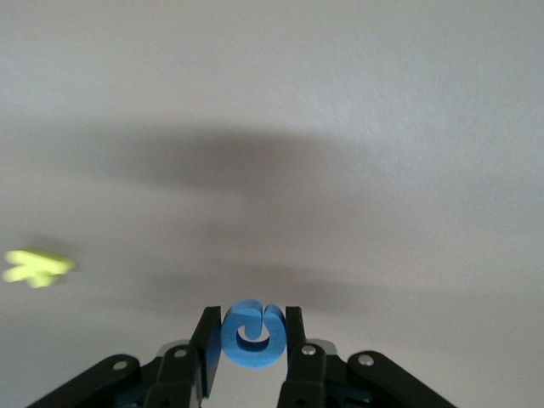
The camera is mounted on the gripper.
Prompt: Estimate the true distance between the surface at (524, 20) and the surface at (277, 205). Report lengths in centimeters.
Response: 15.9 cm

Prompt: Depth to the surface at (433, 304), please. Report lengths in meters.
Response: 0.201 m

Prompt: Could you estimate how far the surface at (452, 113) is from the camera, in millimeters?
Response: 178 mm

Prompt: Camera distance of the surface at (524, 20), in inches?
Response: 6.5 in

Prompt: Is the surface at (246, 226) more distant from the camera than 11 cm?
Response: yes

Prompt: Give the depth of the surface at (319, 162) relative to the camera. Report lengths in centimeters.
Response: 18.8 cm

